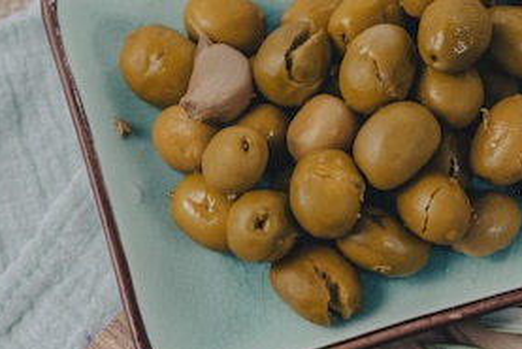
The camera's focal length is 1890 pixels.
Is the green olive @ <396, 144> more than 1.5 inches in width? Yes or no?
no

